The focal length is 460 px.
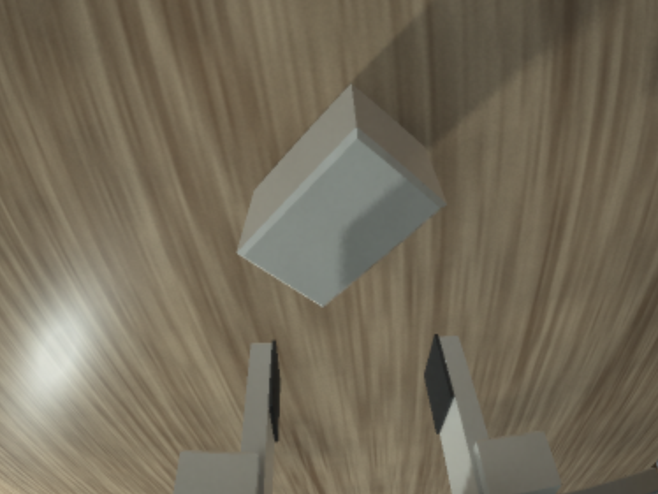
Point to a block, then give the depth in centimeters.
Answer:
[340,199], 9.4 centimeters

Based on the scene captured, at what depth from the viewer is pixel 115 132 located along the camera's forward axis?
11.7 centimetres

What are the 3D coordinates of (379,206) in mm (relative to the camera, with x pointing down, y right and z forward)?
(-8, 11, 95)

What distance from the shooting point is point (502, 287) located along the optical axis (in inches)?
5.96

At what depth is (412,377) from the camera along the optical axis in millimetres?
183

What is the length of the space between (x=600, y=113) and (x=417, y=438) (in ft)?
0.573

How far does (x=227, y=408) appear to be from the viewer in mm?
201

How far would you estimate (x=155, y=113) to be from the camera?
0.375ft

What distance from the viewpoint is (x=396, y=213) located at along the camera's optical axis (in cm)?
9.6

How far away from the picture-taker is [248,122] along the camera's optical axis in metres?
0.116

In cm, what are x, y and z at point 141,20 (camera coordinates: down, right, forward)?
(-5.7, -4.7, 9.8)

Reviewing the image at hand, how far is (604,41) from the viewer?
9.8cm

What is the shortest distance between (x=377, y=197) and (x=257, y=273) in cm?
6.7

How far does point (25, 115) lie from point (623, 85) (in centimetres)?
17.6
